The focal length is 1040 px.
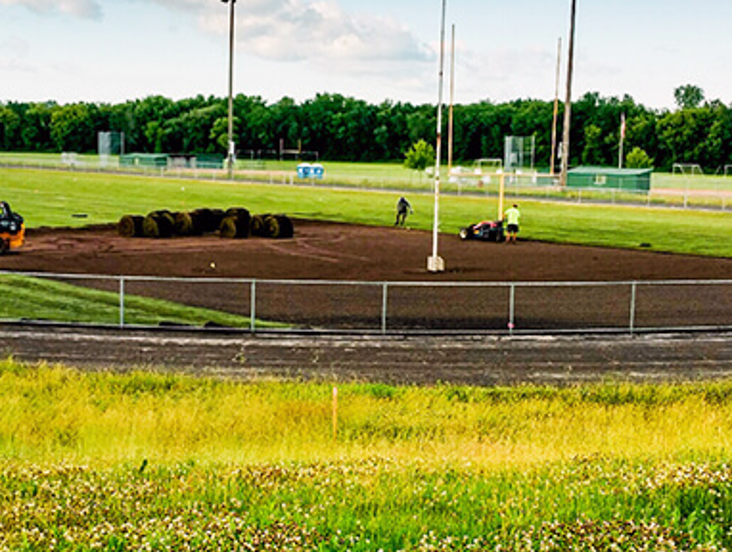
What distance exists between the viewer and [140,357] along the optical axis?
24.9 m

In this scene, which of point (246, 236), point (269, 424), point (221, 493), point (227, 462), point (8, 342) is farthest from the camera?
point (246, 236)

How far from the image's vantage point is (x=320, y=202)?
7803cm

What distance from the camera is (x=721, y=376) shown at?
24.6m

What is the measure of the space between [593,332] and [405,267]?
43.1ft

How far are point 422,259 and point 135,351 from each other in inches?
809

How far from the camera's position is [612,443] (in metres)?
14.9

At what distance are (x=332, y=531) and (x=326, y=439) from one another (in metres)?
8.16

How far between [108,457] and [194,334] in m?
15.9

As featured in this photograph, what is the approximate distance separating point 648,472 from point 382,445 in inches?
202

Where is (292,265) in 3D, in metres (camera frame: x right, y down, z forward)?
(-2.95, -0.42, 41.25)

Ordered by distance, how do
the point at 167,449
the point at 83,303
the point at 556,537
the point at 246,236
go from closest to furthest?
the point at 556,537, the point at 167,449, the point at 83,303, the point at 246,236

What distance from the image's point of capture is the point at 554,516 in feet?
27.3

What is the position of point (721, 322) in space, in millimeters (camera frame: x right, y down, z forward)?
(10576, 1414, 31888)

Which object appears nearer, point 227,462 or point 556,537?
point 556,537

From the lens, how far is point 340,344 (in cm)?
2737

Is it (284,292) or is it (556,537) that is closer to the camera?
(556,537)

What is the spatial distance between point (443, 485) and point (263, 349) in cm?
1689

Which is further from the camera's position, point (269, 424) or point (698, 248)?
point (698, 248)

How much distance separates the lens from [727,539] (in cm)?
795

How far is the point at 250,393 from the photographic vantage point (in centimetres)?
2011

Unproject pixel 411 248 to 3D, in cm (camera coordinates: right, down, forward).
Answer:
(208, -129, 4893)

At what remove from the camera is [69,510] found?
833 centimetres
